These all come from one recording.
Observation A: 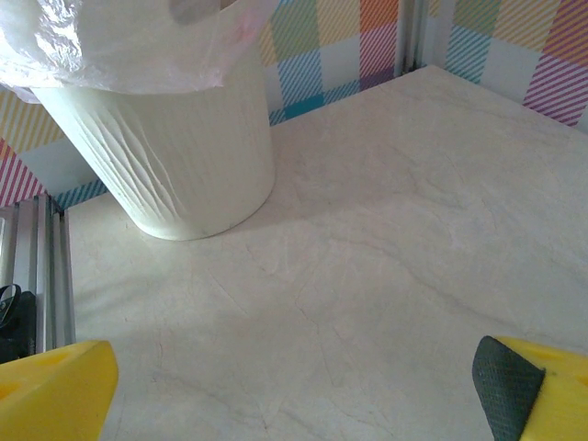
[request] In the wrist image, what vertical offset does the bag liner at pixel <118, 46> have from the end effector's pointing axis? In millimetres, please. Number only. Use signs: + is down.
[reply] -72
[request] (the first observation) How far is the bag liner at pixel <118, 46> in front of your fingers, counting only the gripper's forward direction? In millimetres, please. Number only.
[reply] 218
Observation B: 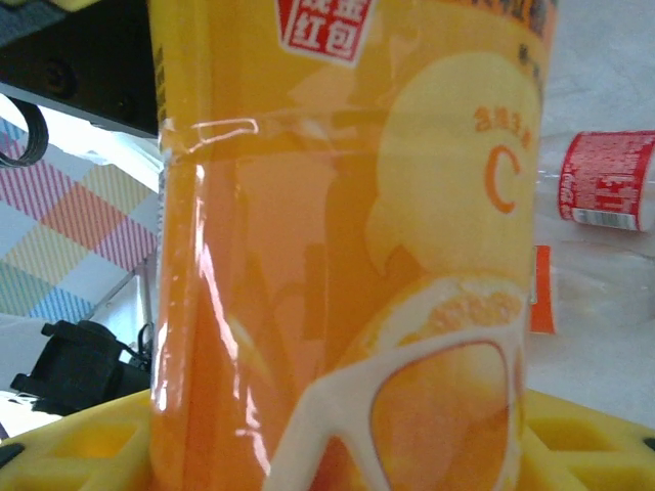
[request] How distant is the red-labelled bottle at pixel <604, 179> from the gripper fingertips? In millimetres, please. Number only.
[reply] 237
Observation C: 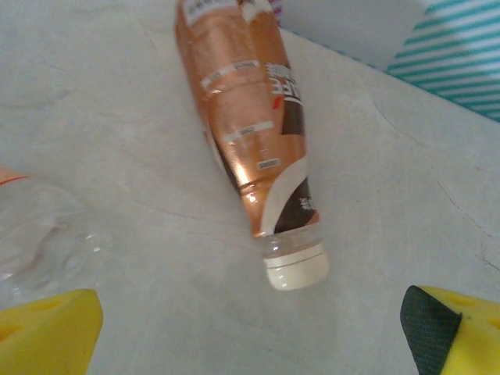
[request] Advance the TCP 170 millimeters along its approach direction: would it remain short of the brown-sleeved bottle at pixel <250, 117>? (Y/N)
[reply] N
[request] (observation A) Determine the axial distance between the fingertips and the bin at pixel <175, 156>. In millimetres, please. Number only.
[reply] 290
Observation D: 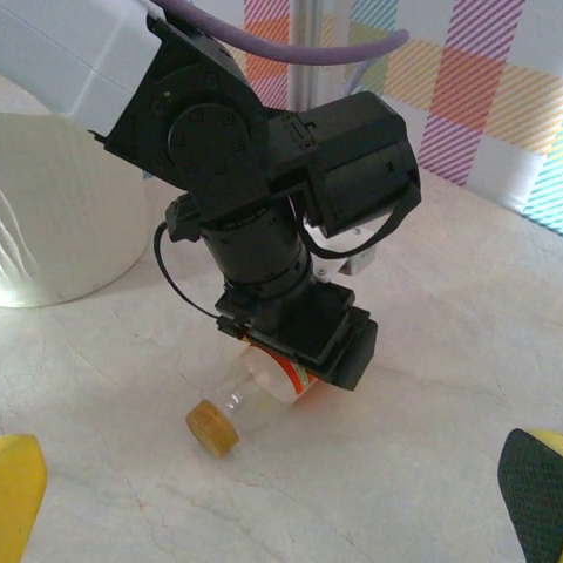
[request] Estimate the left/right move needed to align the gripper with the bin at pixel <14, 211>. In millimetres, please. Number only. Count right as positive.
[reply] -218
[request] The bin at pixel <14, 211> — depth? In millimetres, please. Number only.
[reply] 393
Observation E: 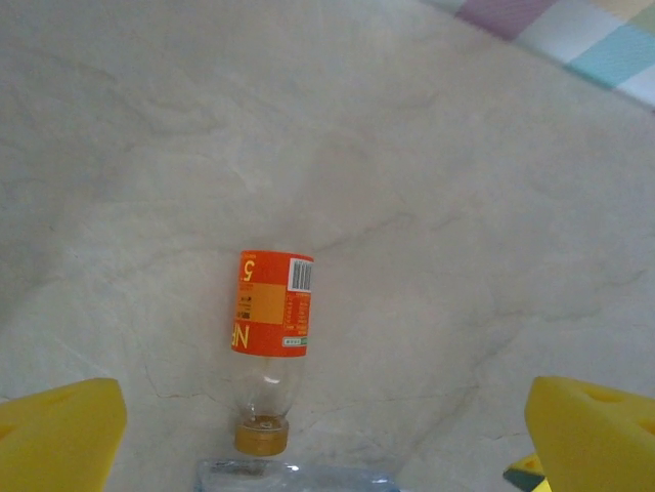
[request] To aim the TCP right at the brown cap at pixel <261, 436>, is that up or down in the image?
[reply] down
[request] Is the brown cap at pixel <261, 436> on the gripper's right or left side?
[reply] left
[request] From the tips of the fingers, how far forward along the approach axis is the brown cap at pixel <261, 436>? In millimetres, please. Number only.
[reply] 132
